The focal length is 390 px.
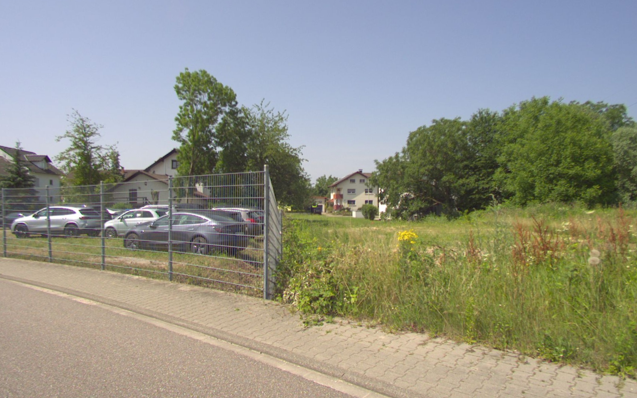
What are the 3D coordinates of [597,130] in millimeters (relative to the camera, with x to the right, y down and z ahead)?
(24799, -5924, 37385)

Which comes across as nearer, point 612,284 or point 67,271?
point 612,284

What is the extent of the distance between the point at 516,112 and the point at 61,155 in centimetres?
4992

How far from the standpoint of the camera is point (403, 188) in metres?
46.1

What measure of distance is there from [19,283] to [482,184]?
4205 centimetres

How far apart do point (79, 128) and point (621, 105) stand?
194ft

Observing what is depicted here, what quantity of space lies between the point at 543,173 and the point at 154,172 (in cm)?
5071

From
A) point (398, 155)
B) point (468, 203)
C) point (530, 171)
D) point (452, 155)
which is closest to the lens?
point (530, 171)

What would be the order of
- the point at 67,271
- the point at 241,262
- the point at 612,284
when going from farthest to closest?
the point at 241,262 > the point at 67,271 > the point at 612,284

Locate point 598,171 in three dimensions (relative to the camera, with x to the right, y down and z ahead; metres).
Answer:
(22.06, -2.13, 33.08)

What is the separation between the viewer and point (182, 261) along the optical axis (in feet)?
36.1

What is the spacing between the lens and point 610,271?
4278mm

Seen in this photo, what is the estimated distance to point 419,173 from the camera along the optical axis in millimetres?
43679

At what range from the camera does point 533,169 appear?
3497 cm

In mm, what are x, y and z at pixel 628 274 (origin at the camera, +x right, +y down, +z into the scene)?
(3338, 794, 4545)

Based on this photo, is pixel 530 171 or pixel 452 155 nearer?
pixel 530 171

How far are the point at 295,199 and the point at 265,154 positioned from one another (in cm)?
735

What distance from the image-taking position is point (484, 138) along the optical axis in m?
42.8

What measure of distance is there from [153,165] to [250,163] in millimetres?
20630

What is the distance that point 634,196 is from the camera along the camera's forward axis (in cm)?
3621

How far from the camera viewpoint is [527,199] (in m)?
35.6

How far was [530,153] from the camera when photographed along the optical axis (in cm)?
3561

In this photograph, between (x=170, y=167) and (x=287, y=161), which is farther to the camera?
(x=170, y=167)
